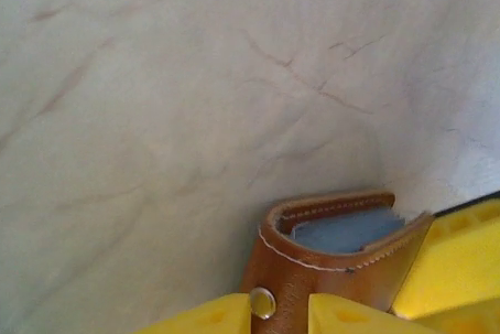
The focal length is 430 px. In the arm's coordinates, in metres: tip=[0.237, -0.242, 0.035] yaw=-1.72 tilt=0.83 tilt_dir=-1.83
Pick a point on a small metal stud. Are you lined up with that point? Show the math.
Small metal stud: pixel (261, 302)
Spot straight below the gripper: (265, 304)
Offset right in the picture ≈ 0.001 m
Offset up in the picture ≈ -0.002 m
Picture right, in the arm's axes = (cos(yaw), sin(yaw)) = (cos(-1.72), sin(-1.72)) = (-0.149, -0.989)
Picture up, in the arm's axes = (-sin(yaw), cos(yaw)) = (0.989, -0.149)
Move = offset right * picture right + offset up * picture up = 0.001 * (-0.149, -0.989) + (-0.002) * (0.989, -0.149) = (-0.002, -0.001) m
Goal = tip + move = (0.237, -0.242) + (-0.002, -0.001) = (0.235, -0.243) m
Distance to move = sqrt((-0.002)^2 + (-0.001)^2) = 0.002 m
Lined up (within 0.02 m)? 0.002 < 0.02, so yes
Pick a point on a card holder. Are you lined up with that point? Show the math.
Card holder: pixel (301, 272)
Spot straight below the gripper: (265, 304)
Offset right in the picture ≈ 0.008 m
Offset up in the picture ≈ 0.006 m
Picture right, in the arm's axes = (cos(yaw), sin(yaw)) = (cos(-1.72), sin(-1.72)) = (-0.149, -0.989)
Picture up, in the arm's axes = (-sin(yaw), cos(yaw)) = (0.989, -0.149)
Move = offset right * picture right + offset up * picture up = 0.008 * (-0.149, -0.989) + 0.006 * (0.989, -0.149) = (0.005, -0.009) m
Goal = tip + move = (0.237, -0.242) + (0.005, -0.009) = (0.242, -0.251) m
Distance to move = sqrt(0.005^2 + (-0.009)^2) = 0.010 m
Lined up (within 0.02 m)? 0.010 < 0.02, so yes
